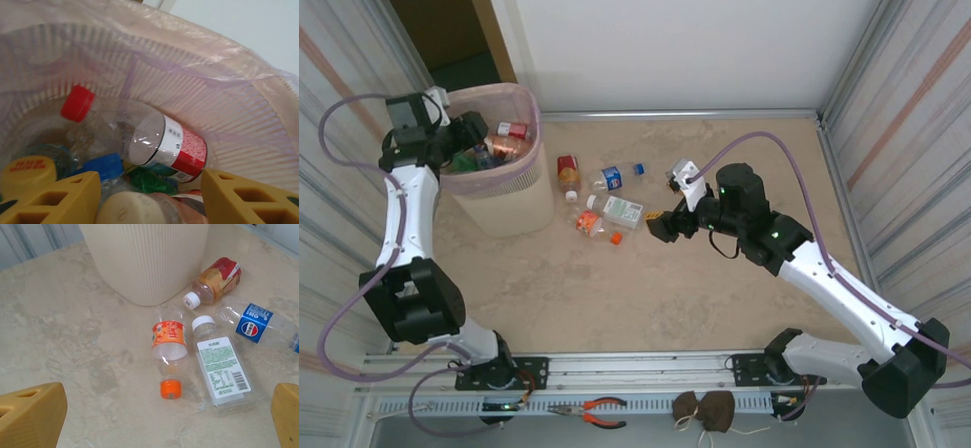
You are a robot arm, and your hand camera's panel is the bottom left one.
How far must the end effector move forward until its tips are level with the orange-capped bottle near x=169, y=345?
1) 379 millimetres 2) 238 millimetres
2)
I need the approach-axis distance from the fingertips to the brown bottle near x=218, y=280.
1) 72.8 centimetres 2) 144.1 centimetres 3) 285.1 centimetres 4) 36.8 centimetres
4)
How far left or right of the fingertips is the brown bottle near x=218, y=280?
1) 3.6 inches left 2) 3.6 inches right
2)
